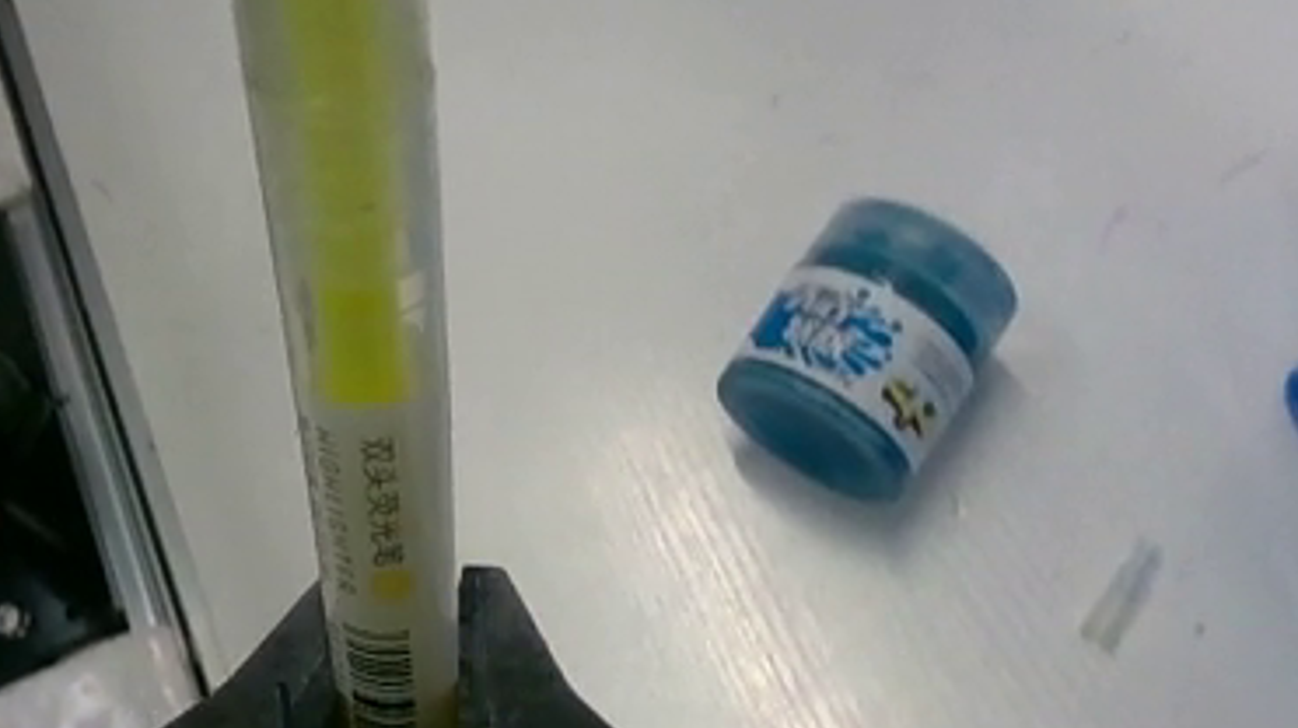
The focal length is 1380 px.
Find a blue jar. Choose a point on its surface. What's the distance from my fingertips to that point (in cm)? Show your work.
Where the fingertips would meet: pixel (413, 597), depth: about 14.9 cm
Blue jar: pixel (851, 376), depth: about 38.7 cm
Forward = object depth - fingertip depth = 38.7 - 14.9 = 23.8 cm
Right of the fingertips: about 11.4 cm
Down from the fingertips: about -3.2 cm
Straight-line distance = sqrt(forward^2 + right^2 + down^2) = sqrt(23.8^2 + 11.4^2 + (-3.2)^2) = 26.6 cm
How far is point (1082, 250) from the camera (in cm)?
45.2
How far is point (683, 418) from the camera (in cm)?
46.2
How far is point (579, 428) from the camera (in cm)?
47.0
